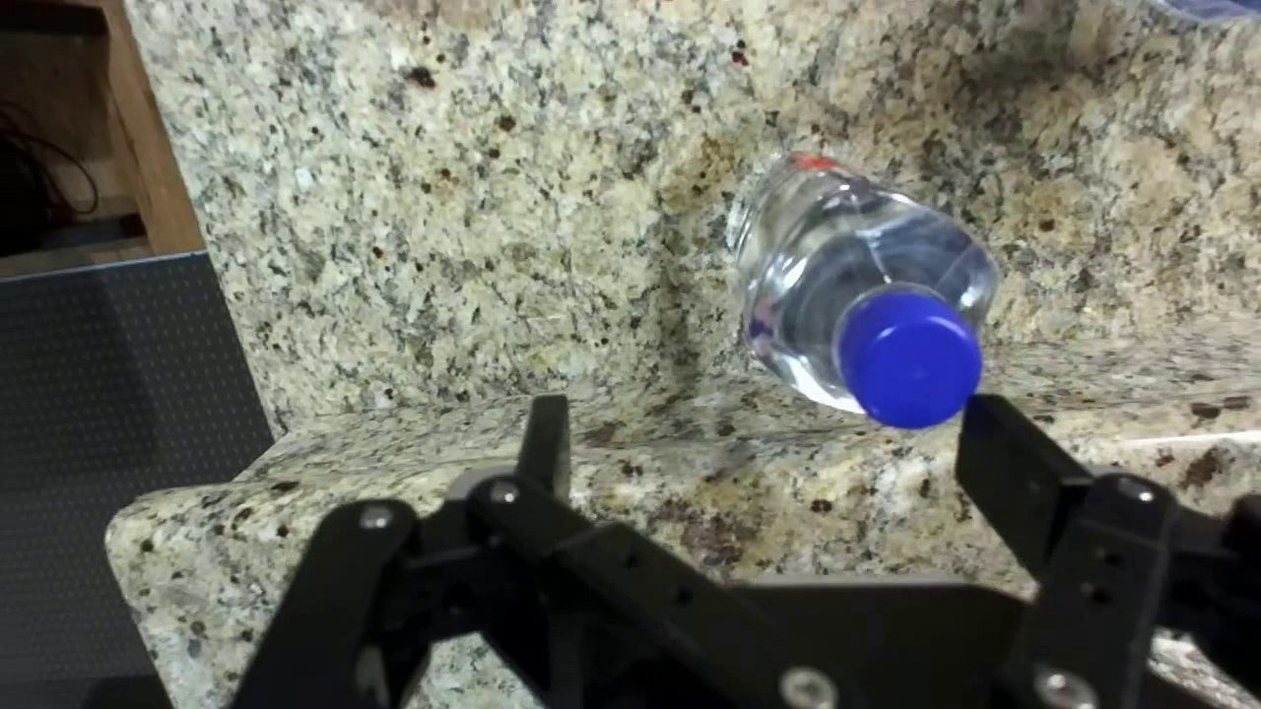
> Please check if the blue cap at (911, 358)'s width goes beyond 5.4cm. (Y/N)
N
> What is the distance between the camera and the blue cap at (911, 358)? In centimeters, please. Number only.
16.2
